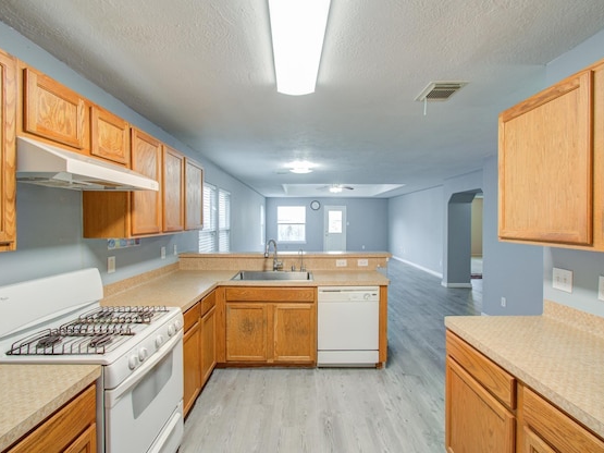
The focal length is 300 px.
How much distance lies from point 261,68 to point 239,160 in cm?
284

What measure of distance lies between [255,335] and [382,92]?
2.39 metres

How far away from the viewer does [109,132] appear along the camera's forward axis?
1.80 m

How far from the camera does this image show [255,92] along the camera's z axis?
218cm

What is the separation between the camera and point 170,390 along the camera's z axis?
176 centimetres

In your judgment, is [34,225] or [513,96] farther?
[513,96]

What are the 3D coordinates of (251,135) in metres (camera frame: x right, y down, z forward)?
(-0.54, -0.98, 3.25)

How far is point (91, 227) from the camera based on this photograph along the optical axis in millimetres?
1999

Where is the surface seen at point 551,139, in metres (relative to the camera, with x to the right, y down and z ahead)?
(1.18, -0.41, 1.45)

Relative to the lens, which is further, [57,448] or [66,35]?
[66,35]

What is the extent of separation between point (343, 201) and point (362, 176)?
18.0 ft

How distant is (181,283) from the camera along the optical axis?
2798 mm

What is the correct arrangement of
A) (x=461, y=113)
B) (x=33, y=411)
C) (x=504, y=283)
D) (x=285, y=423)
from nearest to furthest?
1. (x=33, y=411)
2. (x=285, y=423)
3. (x=461, y=113)
4. (x=504, y=283)

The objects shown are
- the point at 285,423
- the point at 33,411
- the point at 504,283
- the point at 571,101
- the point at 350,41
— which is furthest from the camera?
the point at 504,283

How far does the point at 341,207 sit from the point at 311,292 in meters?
9.09

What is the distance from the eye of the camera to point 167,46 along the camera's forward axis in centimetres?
162

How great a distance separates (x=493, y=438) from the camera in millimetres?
1368

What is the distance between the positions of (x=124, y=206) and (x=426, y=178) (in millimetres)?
5919

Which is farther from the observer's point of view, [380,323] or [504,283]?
[504,283]

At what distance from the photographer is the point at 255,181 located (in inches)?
274

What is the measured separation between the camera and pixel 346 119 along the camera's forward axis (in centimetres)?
275

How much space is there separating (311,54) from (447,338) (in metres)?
1.77

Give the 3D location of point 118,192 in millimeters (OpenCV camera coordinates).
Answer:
(-1217, -226, 1986)
